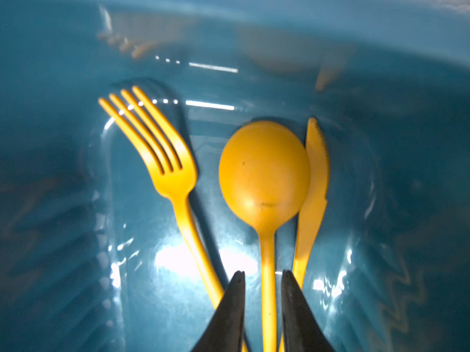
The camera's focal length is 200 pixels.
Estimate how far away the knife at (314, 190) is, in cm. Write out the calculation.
Physical size ≈ 6.8 cm
Edge pixels: (307, 266), (320, 130)
Size in pixels = √((320 − 307)² + (266 − 130)²) = 137 px
Depth = focal length × physical size ÷ size in pixels = 200 × 6.8 ÷ 137 = 9.9 cm
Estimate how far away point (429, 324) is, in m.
0.065
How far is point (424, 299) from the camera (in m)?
0.068
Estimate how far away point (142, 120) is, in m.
0.089
